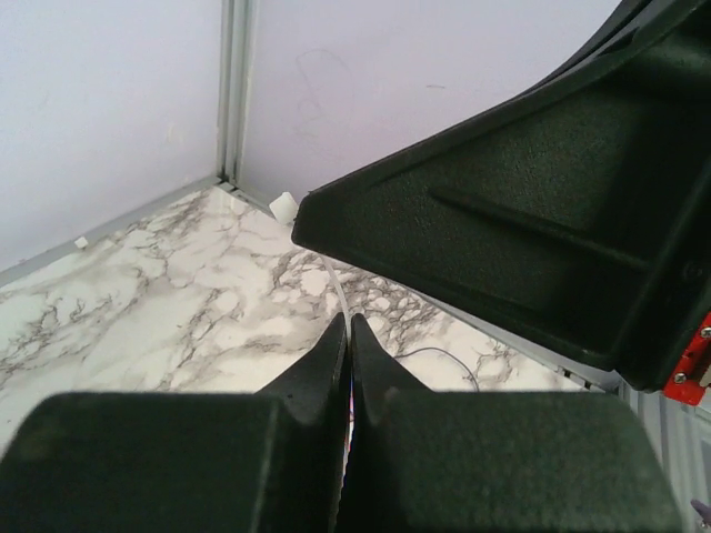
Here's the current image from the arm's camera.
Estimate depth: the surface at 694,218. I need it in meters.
0.084m.
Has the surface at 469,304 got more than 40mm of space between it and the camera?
Yes.
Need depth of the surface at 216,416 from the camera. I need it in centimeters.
3.3cm.
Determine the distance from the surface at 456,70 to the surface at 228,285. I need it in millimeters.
398mm.
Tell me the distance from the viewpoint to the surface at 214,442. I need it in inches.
1.2in.
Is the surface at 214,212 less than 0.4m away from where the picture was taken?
No.
